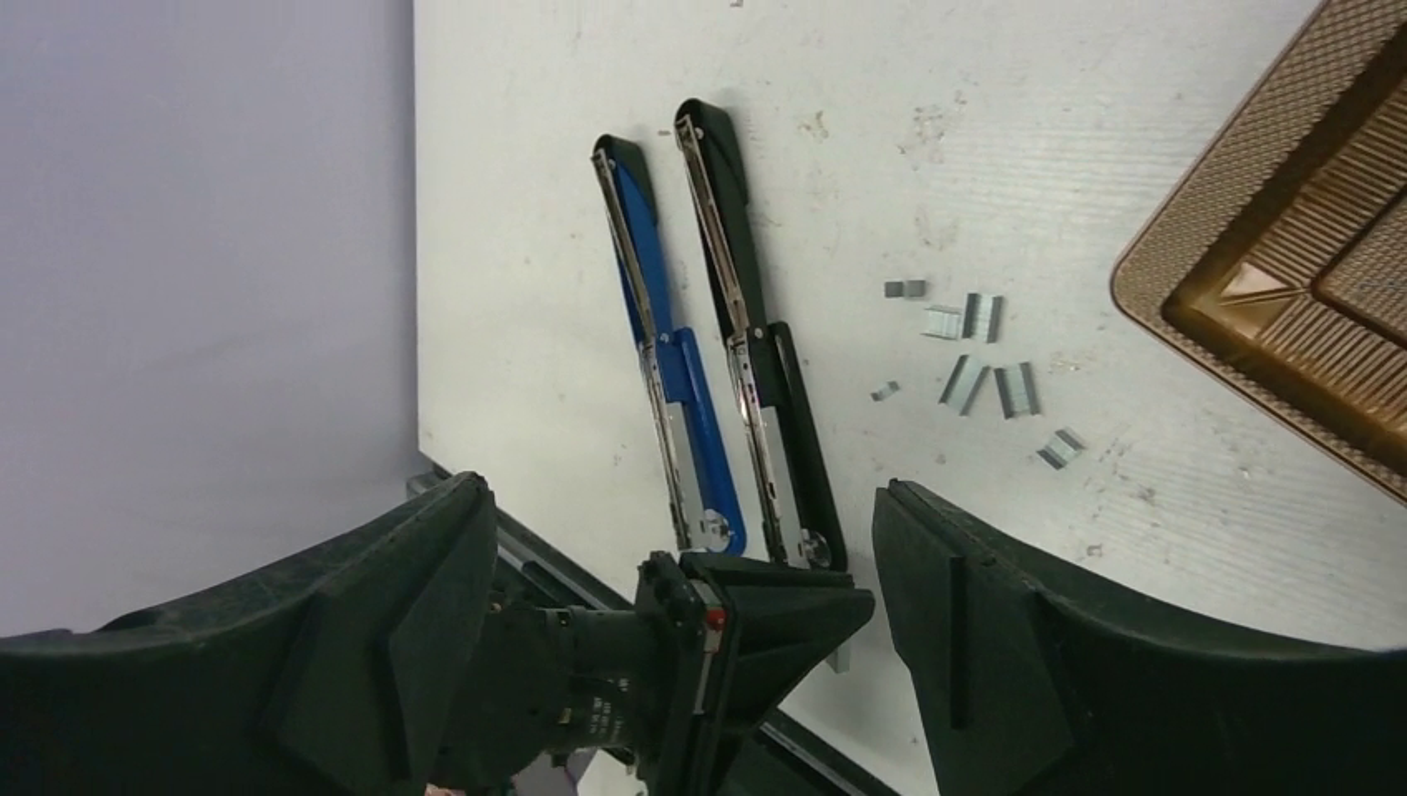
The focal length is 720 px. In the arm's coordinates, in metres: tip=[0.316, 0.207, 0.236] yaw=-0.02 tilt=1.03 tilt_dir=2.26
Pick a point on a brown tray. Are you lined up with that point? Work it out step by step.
Brown tray: pixel (1263, 266)
Spot straight below the gripper: (1086, 380)
Gap right in the picture ≈ 0.058 m
Gap up in the picture ≈ 0.047 m
Picture right, in the arm's axes = (cos(yaw), sin(yaw)) = (cos(-0.02), sin(-0.02)) = (1.000, -0.020)
Picture up, in the arm's axes = (-sin(yaw), cos(yaw)) = (0.020, 1.000)
Move = gap right × picture right + gap up × picture up = 0.058 × (1.000, -0.020) + 0.047 × (0.020, 1.000) = (0.059, 0.046) m
Goal = tip + move = (0.316, 0.207) + (0.059, 0.046) = (0.375, 0.253) m
Length of the move = √(0.059² + 0.046²) = 0.075 m
Lined up (within 0.02 m)? 0.075 ≥ 0.02, so no
